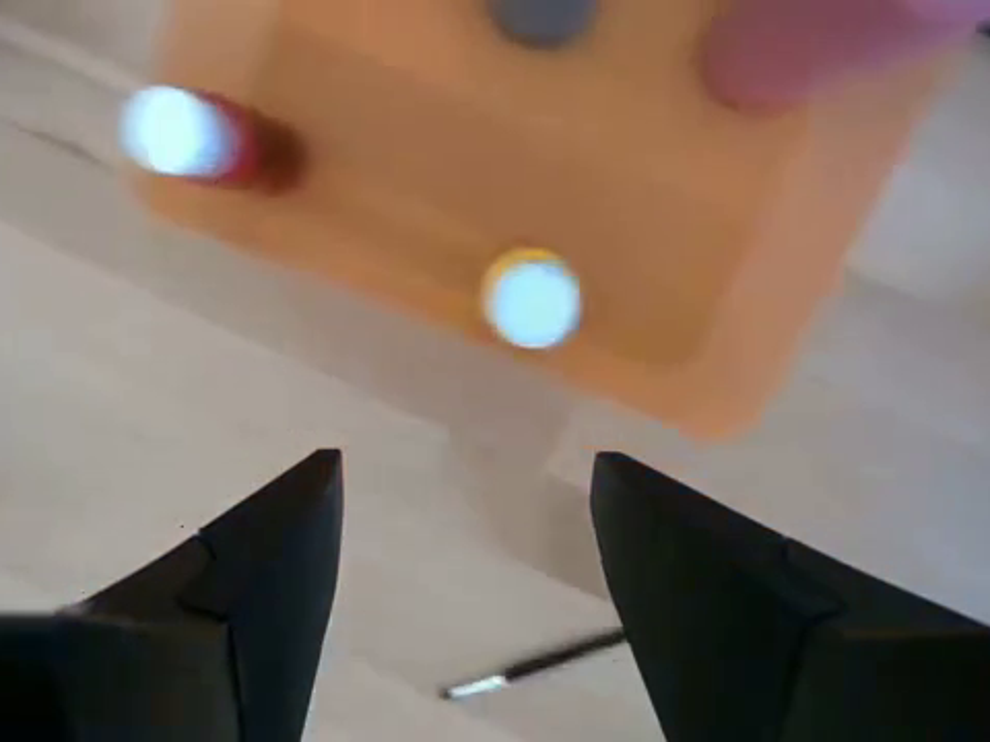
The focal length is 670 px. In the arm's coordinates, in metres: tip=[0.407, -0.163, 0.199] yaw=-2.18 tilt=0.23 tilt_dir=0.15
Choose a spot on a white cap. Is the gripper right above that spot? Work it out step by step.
White cap: pixel (178, 135)
Spot straight below the gripper: (507, 322)
Error right in the picture ≈ -0.103 m
Error up in the picture ≈ 0.071 m
Picture right, in the arm's axes = (cos(yaw), sin(yaw)) = (cos(-2.18), sin(-2.18)) = (-0.572, -0.820)
Picture up, in the arm's axes = (-sin(yaw), cos(yaw)) = (0.820, -0.572)
Move = error right · picture right + error up · picture up = -0.103 · (-0.572, -0.820) + 0.071 · (0.820, -0.572) = (0.117, 0.044) m
New position = tip + move = (0.407, -0.163) + (0.117, 0.044) = (0.524, -0.119) m
Distance to move = √(0.117² + 0.044²) = 0.125 m
Lined up (within 0.02 m)? 0.125 ≥ 0.02, so no
